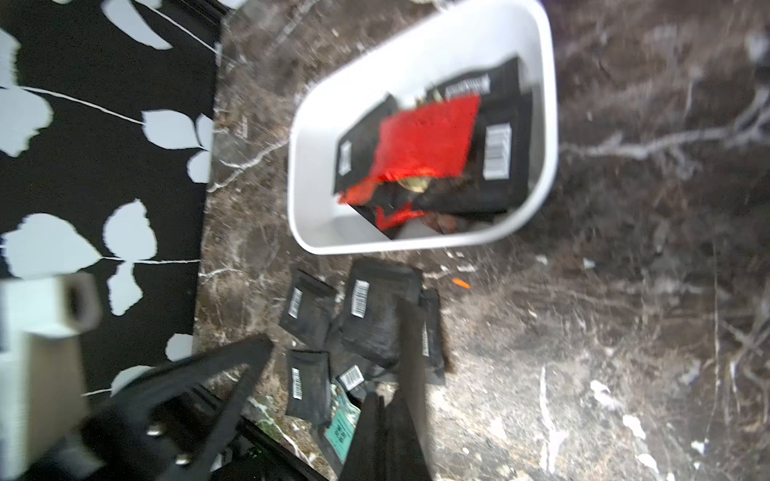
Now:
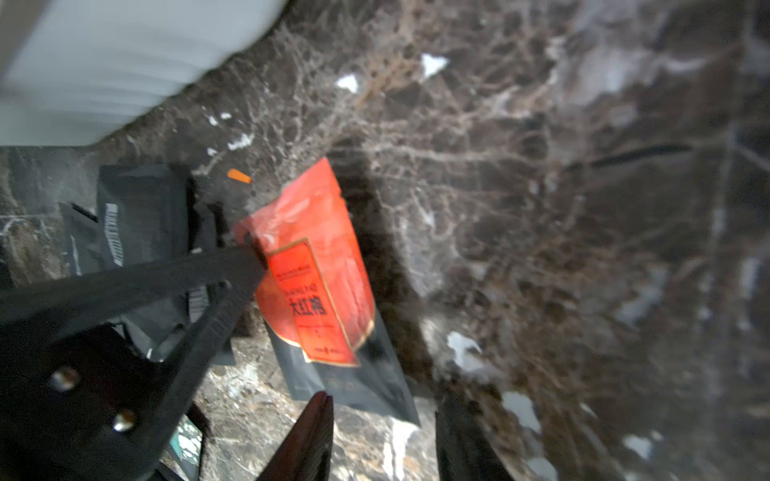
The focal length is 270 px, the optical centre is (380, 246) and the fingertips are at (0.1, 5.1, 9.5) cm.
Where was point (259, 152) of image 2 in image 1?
[479, 276]
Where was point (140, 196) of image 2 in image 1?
[389, 281]
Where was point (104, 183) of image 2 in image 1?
[358, 269]
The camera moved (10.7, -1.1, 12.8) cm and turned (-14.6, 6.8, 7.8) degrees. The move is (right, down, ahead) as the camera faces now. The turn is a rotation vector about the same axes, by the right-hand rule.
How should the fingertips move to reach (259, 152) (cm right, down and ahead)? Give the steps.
Match in image 1: (479, 276)
Lens distortion: small
Corrected for the turn = (479, 276) rotated by (14.6, -6.8, -7.8) degrees = (443, 196)
Disparity in x = 443 - 259 = 184 px
Pixels from centre = 443 - 380 = 63 px
Depth = (focal length * move right - pixels from centre * move ahead) / disparity = (270 * 10.7 - 63 * 12.8) / 184 = (2889 - 806.4) / 184 = 2082.6 / 184 = 11.3 cm
Right of the camera ~ -5.1 cm
Down from the camera ~ -3.7 cm
Offset = (right, down, depth) - fingertips = (-5.1, -3.7, 11.3) - (0.1, 5.1, 9.5) = (-5.2, -8.8, 1.8) cm
Between the fingers? no
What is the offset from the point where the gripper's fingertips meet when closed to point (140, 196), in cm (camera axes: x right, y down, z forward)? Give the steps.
Match in image 1: (389, 281)
Lens distortion: small
Corrected for the turn = (389, 281) rotated by (14.6, -6.8, -7.8) degrees = (357, 213)
Disparity in x = 357 - 140 = 217 px
Pixels from centre = 357 - 380 = -23 px
Depth = (focal length * move right - pixels from centre * move ahead) / disparity = (270 * 10.7 - (-23) * 12.8) / 217 = (2889 - (-294.4)) / 217 = 3183.4 / 217 = 14.7 cm
Right of the camera = (x - centre x) * depth / focal length = (140 - 380) * 14.7 / 270 = -13.1 cm
Down from the camera = (y - centre y) * depth / focal length = (196 - 246) * 14.7 / 270 = -2.7 cm
Offset = (right, down, depth) - fingertips = (-13.1, -2.7, 14.7) - (0.1, 5.1, 9.5) = (-13.2, -7.8, 5.2) cm
Between the fingers? no
